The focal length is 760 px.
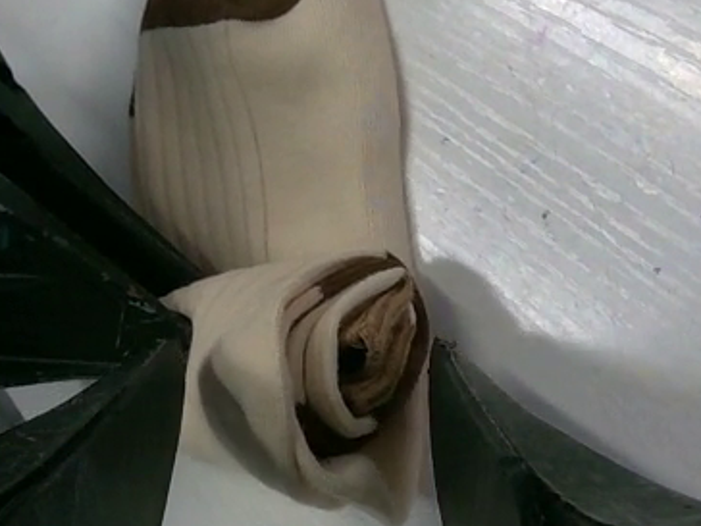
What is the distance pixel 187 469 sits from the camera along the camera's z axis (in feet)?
0.693

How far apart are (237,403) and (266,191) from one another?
62mm

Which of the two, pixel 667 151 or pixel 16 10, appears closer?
pixel 667 151

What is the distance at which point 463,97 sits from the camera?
0.171 meters

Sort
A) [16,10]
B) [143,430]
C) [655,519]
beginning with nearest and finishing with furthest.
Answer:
1. [655,519]
2. [143,430]
3. [16,10]

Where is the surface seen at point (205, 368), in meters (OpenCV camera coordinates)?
(-0.031, 0.022, 0.159)

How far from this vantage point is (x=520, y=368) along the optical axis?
15.9cm

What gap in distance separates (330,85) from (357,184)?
0.083ft

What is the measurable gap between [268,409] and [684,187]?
0.292 feet

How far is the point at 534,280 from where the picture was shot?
0.159 m

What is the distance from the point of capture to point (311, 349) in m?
0.148

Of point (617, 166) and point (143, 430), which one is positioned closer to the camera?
point (143, 430)

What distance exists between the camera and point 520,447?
9.3 centimetres

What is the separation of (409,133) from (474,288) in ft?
0.131

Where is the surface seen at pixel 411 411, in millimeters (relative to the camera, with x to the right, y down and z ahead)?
(13, 32, 163)

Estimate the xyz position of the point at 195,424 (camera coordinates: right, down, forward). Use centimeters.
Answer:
(-3.4, 3.5, 16.4)

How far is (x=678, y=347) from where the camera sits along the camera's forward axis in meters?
0.142

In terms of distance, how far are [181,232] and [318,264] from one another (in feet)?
0.208

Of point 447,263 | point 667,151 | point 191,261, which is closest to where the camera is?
point 667,151

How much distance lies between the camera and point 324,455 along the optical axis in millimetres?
153

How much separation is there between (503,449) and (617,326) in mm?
67

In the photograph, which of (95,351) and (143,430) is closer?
(143,430)

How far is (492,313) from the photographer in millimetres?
163
